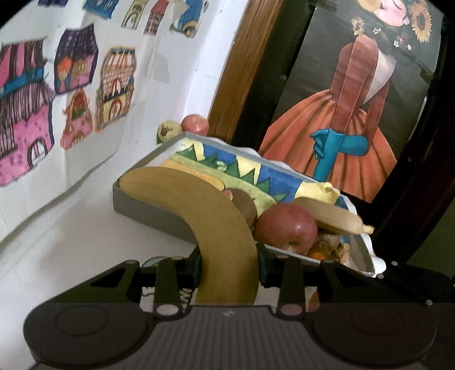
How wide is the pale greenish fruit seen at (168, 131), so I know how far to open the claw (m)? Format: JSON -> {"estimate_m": 0.052}
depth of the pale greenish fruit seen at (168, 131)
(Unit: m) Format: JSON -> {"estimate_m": 0.397}
